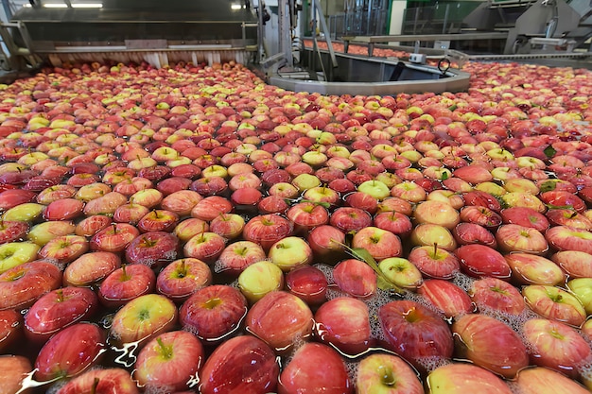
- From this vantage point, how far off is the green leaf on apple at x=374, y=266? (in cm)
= 44.4
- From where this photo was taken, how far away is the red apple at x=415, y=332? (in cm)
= 36.0
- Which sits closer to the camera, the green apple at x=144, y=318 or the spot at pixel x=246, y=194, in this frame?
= green apple at x=144, y=318
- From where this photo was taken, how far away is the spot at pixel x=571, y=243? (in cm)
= 48.0
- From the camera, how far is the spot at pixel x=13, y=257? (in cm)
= 45.1
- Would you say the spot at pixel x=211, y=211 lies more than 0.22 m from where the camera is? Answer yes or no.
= Yes
